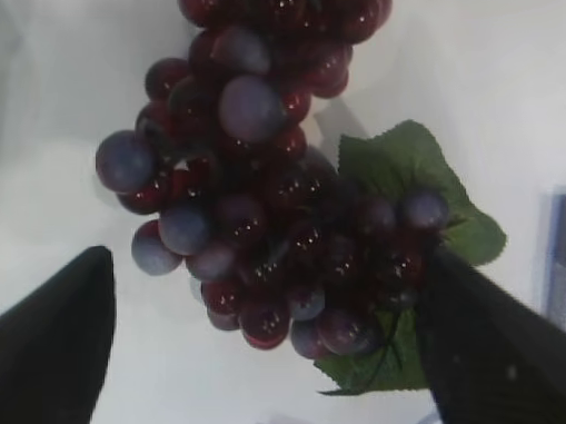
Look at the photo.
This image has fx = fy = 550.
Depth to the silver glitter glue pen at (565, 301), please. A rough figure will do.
26cm

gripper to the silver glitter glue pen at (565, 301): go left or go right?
Right

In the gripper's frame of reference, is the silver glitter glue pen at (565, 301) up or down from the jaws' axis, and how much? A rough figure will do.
9cm down

